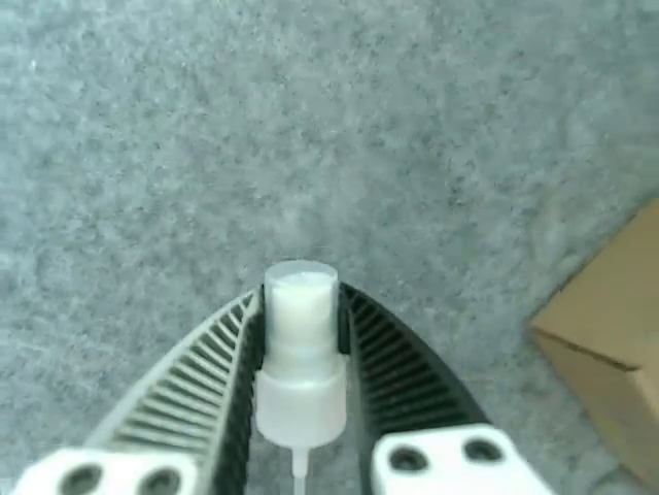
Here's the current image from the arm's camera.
What is the depth value of the spot at pixel [151, 231]? Roughly is fine.
14 cm.
What distance is the spot at pixel [356, 31] from the camera at? Roughly is fine.
14 cm.
Is the spot at pixel [613, 207] nearer to the point the photo was taken from than the spot at pixel [177, 470]?
No.
Distance of the spot at pixel [177, 470] relative to the spot at pixel [303, 210]? Roughly is fine.
9 cm.
